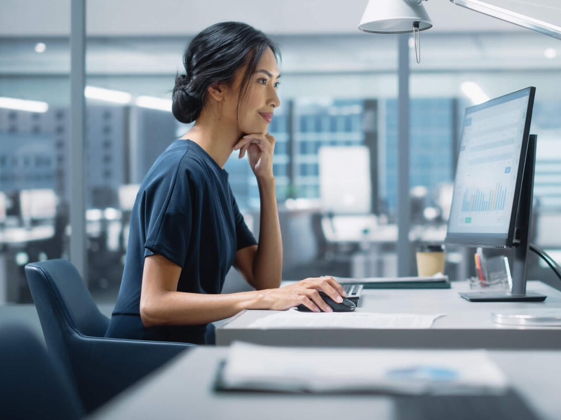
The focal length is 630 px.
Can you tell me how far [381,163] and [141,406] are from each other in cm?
306

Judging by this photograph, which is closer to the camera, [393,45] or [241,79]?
[241,79]

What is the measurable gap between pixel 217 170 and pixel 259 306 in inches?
18.3

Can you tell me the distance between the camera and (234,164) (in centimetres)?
363

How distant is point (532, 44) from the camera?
3.43 metres

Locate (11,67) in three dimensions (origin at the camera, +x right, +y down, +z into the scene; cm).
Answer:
(-163, -87, 397)

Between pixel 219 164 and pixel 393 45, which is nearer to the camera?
pixel 219 164

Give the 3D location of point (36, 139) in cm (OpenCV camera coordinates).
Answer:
(-146, -43, 390)

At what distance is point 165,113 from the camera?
379 cm

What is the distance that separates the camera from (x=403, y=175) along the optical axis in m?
3.51

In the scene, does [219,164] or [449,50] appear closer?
[219,164]

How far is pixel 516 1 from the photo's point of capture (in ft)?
10.2

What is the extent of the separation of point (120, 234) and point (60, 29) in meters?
1.27

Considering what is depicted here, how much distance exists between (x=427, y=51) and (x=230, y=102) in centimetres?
211

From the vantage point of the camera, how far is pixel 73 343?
5.28 ft

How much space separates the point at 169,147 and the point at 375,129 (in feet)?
6.73

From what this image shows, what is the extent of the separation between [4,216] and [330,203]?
198 cm

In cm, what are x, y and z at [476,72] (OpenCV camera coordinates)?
(110, -78, 347)

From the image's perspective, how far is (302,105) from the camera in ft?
12.0

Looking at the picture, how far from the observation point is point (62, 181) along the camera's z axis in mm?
3896

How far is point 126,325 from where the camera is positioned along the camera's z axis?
1.60 metres
